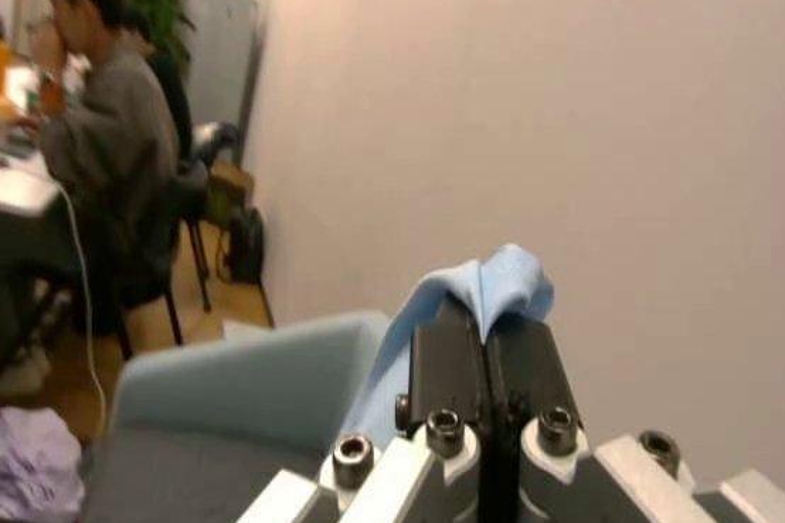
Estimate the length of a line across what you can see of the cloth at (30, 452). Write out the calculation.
Real size ≈ 25.2 cm
Edges: (30, 411), (30, 522)
Size in the image = 522 − 411 = 111 px
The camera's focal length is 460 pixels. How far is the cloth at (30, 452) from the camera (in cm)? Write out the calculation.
Distance from the camera = focal length × real size ÷ size in the image = 460 × 25.2 ÷ 111 = 104.4 cm
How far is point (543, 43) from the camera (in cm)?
111.6
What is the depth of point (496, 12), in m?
1.297
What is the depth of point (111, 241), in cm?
142.0
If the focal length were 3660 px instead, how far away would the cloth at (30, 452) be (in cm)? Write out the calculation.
Distance from the camera = focal length × real size ÷ size in the image = 3660 × 25.2 ÷ 111 = 830.9 cm
